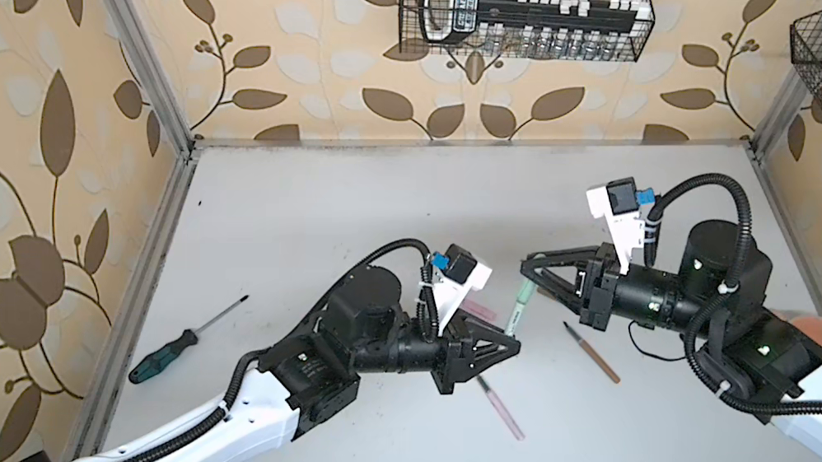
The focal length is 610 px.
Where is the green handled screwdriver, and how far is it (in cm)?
(170, 353), 92.0 cm
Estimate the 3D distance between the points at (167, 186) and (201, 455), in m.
0.85
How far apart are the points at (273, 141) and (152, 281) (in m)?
0.36
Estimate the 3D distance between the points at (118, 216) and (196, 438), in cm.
66.7
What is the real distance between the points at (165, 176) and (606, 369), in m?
0.92
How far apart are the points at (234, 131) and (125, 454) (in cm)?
86.7
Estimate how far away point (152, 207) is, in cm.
117.6
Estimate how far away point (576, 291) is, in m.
0.62
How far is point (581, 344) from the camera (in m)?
0.94
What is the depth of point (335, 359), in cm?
59.8
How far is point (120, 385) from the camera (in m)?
0.94
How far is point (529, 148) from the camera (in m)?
1.22
